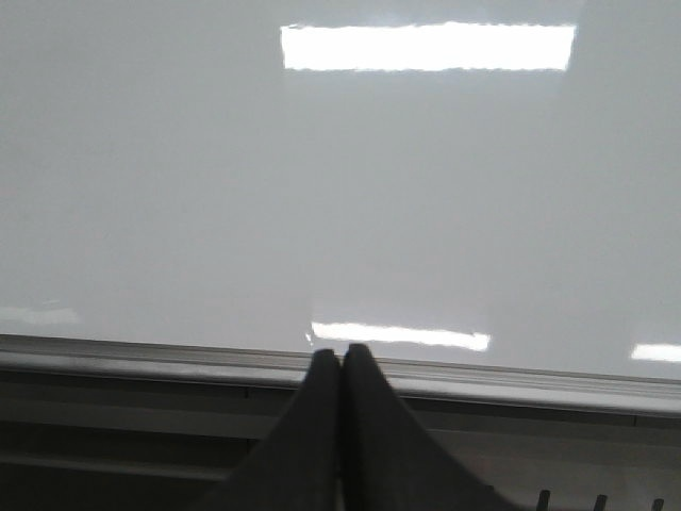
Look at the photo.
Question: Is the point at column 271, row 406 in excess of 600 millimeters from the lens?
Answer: No.

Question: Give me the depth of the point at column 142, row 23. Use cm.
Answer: 34.8

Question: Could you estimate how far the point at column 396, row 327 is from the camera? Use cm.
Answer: 31.6

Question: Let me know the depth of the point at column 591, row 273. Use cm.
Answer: 31.3

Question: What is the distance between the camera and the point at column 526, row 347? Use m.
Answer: 0.310

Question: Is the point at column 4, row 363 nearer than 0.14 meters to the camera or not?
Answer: No.

